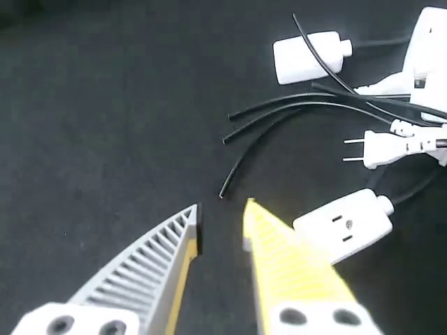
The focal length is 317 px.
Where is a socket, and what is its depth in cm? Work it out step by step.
Position in the image: (343, 222)
Endpoints: (316, 240), (391, 203)
Apparent span = sqrt((391 - 316)**2 + (240 - 203)**2) = 84 px
Real span ~ 4.6 cm
Distance from the camera = focal length * real span / apparent span = 317 * 4.6 / 84 = 17.4 cm
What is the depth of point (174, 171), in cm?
23.8
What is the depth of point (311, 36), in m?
0.227
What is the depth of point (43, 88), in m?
0.307
